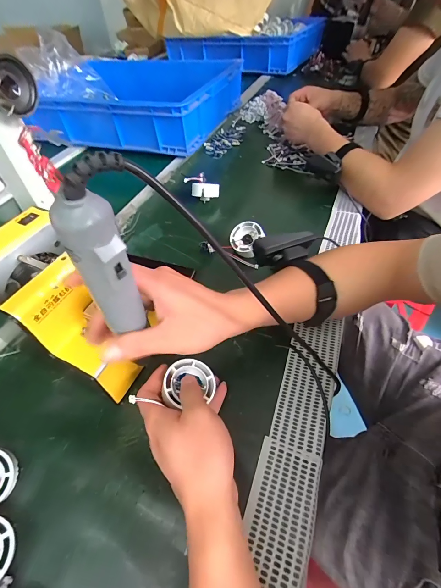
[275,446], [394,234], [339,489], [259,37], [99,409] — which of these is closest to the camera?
[275,446]

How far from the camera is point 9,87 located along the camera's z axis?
28.4 centimetres

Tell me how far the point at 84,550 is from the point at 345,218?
58.8 centimetres

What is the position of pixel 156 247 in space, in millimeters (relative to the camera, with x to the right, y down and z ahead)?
(-114, -83, 499)

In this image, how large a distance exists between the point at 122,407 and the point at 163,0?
4.982 ft

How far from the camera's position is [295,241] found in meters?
0.34

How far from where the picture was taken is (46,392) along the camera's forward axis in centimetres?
34.0

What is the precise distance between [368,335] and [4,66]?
0.62 m

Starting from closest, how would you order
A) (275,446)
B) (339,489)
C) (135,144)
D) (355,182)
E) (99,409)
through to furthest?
1. (275,446)
2. (99,409)
3. (339,489)
4. (355,182)
5. (135,144)

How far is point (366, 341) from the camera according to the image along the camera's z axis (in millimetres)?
526

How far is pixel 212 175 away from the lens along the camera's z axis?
2.126 ft

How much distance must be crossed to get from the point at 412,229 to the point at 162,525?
683 millimetres

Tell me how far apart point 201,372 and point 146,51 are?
6.397ft

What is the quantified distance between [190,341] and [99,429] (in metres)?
0.16

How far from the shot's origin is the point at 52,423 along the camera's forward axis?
0.32 m

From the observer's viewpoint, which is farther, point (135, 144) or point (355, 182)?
point (135, 144)

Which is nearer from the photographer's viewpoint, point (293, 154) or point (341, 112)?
point (293, 154)

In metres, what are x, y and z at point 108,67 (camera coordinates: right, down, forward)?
(-0.412, -0.833, 1.011)

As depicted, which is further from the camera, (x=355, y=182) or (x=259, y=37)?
(x=259, y=37)

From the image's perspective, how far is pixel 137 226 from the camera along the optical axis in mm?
529

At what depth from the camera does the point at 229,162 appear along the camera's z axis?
0.69m

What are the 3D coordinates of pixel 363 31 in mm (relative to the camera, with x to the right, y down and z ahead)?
(606, -1113, 1201)

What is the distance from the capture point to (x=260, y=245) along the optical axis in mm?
331
